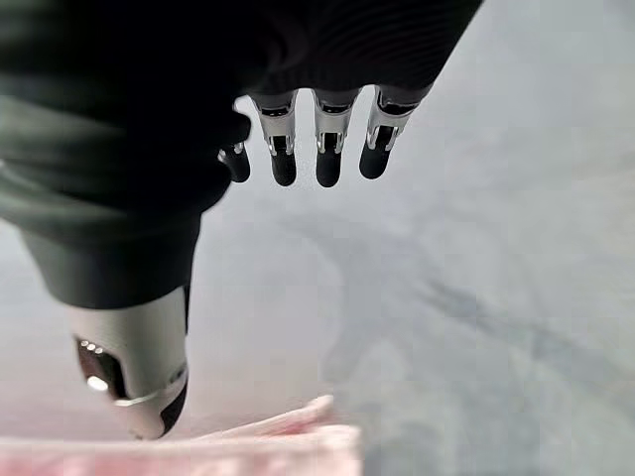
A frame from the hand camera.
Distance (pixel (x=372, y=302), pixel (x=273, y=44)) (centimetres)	24.8
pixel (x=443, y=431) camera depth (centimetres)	31.2
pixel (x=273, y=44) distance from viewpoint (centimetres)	6.2
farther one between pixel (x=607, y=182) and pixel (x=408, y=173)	pixel (x=607, y=182)
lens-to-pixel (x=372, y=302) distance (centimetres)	28.4
